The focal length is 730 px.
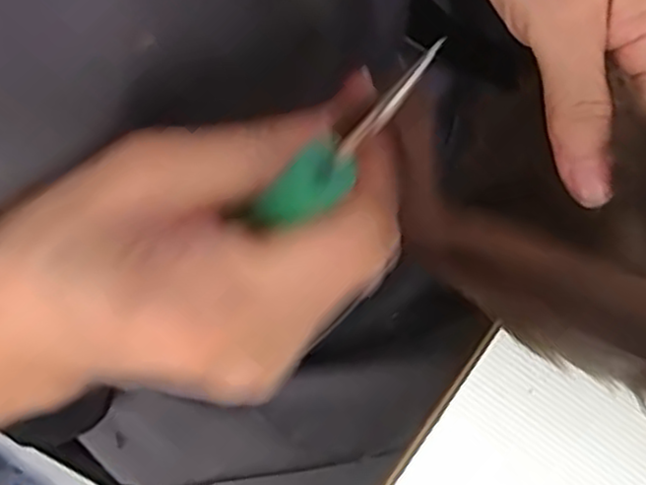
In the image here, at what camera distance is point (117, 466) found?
44.5cm

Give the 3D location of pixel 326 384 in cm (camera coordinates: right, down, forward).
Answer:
(0.4, 6.9, 37.3)

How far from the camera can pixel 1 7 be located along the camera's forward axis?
0.162 metres

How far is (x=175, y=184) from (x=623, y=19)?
0.402 ft

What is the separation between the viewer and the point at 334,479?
1.335 ft

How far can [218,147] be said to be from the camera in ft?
0.588

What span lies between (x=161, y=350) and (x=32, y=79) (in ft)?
0.207

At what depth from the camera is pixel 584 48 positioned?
184mm

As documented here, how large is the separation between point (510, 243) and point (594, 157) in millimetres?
36

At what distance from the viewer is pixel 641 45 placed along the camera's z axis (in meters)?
0.184

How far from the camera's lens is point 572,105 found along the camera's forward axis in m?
0.191

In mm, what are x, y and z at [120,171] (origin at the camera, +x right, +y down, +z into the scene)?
(-44, -17, 180)

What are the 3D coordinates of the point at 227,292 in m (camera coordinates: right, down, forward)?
(-0.018, 0.010, 0.158)

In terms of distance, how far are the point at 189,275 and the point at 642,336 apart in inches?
4.71

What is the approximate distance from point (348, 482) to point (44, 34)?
302mm

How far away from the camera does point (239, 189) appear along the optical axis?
0.176 meters

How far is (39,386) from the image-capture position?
21.4 cm

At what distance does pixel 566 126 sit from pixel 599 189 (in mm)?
20
